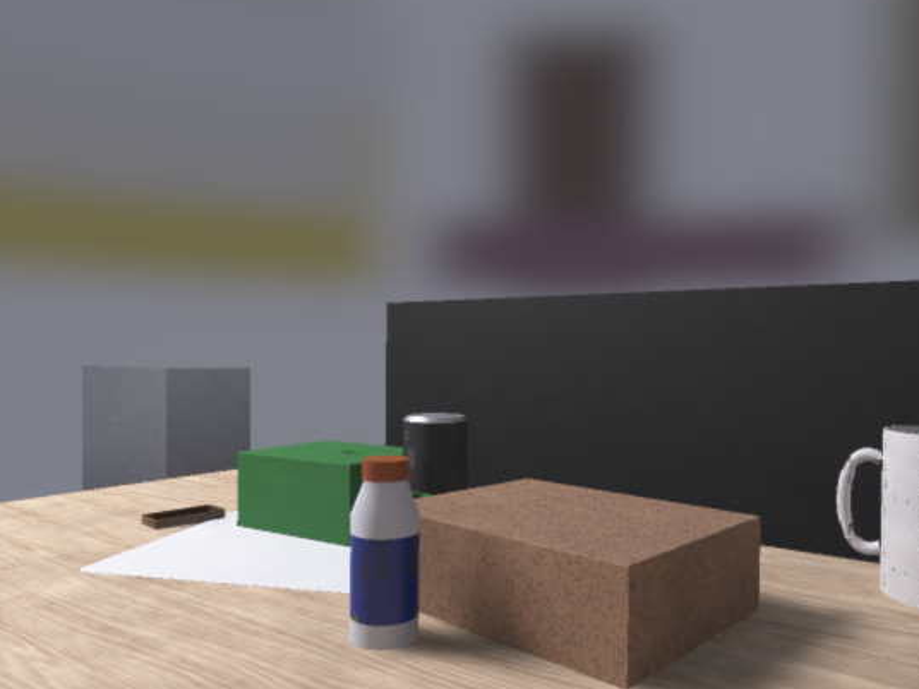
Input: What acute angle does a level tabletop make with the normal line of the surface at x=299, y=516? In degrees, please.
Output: 0°.
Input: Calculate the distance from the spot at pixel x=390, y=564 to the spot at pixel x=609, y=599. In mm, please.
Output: 137 millimeters.
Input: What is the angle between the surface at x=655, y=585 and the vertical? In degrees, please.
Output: 0°.
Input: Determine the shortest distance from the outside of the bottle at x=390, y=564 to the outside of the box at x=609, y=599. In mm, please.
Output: 22 millimeters.
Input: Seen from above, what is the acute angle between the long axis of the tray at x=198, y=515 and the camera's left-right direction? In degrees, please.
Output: 46°.
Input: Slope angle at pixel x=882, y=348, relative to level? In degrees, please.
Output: 90°.
